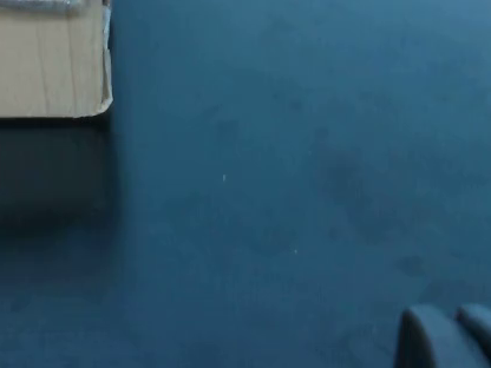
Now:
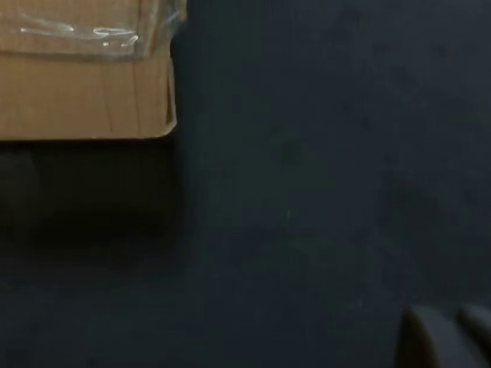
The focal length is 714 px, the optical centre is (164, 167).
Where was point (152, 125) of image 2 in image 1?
[88, 99]
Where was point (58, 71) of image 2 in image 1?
out of view
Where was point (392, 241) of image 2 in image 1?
[328, 202]
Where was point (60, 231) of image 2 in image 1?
out of view
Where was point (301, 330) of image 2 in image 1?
[239, 278]
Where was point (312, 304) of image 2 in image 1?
[249, 256]
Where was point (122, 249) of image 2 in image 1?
[54, 210]
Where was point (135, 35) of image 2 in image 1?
out of view
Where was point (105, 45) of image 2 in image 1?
out of view
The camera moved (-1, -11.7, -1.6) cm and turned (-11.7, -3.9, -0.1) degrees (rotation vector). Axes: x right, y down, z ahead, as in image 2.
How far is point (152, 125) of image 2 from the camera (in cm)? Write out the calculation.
Same point in image 1: (88, 99)
Lens distortion: small
Without the rotation = (88, 99) rotated by (11.7, 3.9, 0.1) degrees = (135, -53)
Parallax in y = -53 − 125 = -178 px
Pixels from centre = -53 − 167 = -220 px
Depth = (focal length × move down − pixels from centre × move ahead) ÷ parallax = (714 × (-11.7) − (-220) × (-1.6)) ÷ (-178) = (-8353.8 − 352) ÷ (-178) = -8705.8 ÷ (-178) = 48.9 cm
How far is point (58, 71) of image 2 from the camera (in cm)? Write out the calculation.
Same point in image 1: out of view, so can't triangulate
Depth ≈ 44.2 cm
